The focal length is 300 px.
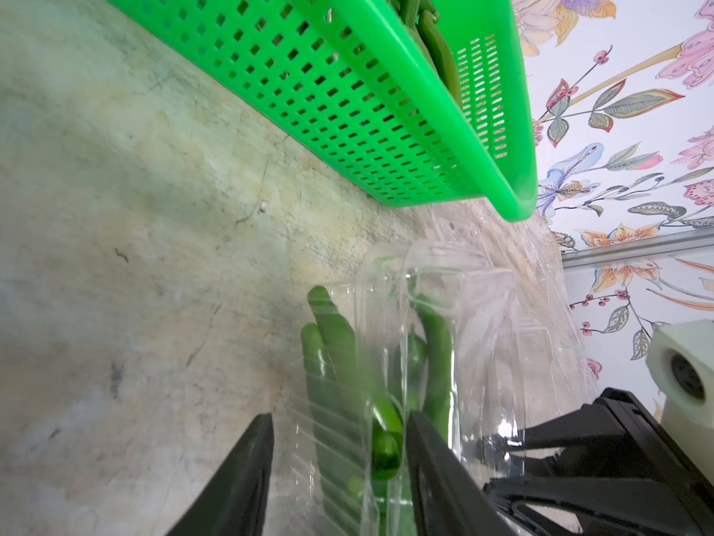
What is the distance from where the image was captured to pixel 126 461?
103 millimetres

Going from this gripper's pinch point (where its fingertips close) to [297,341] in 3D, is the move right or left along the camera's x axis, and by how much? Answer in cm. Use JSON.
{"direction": "left", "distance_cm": 2.8}

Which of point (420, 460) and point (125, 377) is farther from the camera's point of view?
point (125, 377)

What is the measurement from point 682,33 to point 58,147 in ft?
1.927

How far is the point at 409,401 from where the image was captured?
0.168 meters

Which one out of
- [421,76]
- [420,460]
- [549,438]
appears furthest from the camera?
[549,438]

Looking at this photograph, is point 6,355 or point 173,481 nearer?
point 6,355

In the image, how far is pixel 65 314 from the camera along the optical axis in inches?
3.81

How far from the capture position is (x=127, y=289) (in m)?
0.111

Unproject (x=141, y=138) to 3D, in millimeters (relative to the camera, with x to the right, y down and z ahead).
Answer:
(-92, -52, 122)

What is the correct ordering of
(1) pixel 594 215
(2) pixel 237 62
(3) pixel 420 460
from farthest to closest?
(1) pixel 594 215, (2) pixel 237 62, (3) pixel 420 460

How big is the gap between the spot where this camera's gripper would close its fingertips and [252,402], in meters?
0.063

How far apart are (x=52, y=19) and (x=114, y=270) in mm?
92

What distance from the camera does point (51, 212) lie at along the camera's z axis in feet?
0.320

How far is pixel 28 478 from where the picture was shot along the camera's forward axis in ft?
0.282

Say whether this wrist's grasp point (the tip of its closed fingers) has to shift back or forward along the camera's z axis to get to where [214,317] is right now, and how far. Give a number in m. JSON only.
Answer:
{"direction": "forward", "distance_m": 0.037}

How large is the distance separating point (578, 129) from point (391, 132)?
19.37 inches

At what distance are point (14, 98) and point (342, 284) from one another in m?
0.160

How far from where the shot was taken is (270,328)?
15.3 centimetres

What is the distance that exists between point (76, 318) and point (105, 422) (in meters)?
0.035

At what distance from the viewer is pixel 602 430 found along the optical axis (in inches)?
6.79

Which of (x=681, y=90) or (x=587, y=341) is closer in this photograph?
(x=681, y=90)

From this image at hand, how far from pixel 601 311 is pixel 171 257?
941mm

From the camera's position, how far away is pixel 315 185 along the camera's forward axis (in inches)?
7.58

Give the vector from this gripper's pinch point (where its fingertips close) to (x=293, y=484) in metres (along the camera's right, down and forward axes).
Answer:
(-0.027, 0.052, 0.053)

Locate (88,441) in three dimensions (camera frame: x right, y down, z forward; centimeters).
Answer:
(-9.0, 5.4, 9.7)

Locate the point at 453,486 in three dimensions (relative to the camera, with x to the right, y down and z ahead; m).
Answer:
(0.021, 0.044, 0.067)
